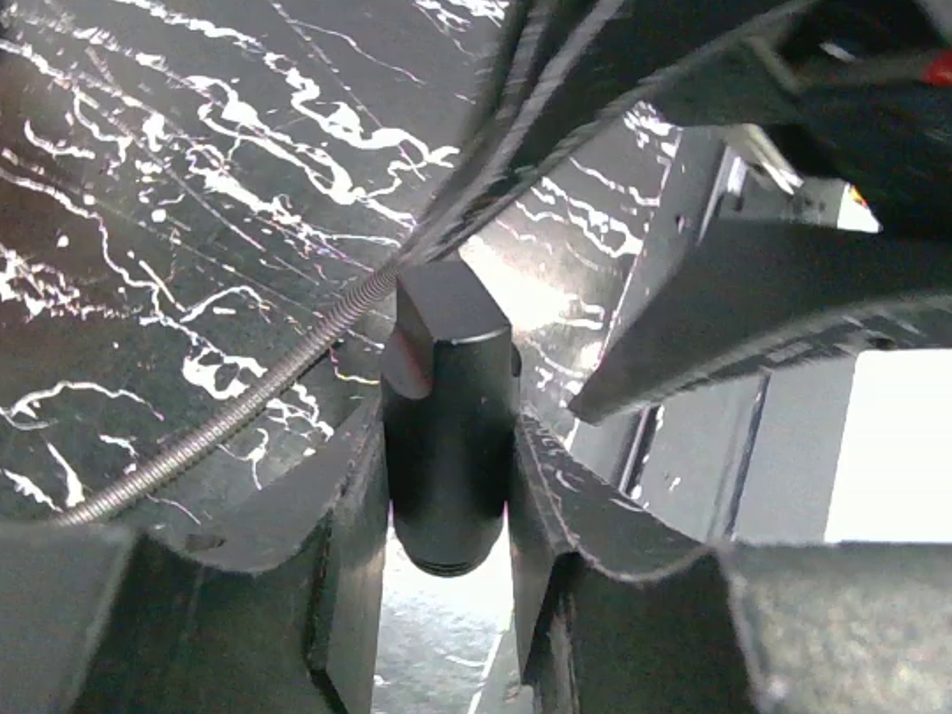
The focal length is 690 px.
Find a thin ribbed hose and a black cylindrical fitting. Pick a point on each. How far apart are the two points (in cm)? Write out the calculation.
Thin ribbed hose: pixel (224, 429), depth ≈ 33.6 cm
Black cylindrical fitting: pixel (450, 420), depth ≈ 11.5 cm
Gap across the image ≈ 11.7 cm
Depth gap = 33.6 − 11.5 = 22.1 cm
Straight-line distance = √(gap across the image² + depth gap²) = √(11.7² + 22.1²) = 25.0 cm
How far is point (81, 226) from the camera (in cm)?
35.7
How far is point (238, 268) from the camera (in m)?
0.369
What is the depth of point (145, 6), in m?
0.409
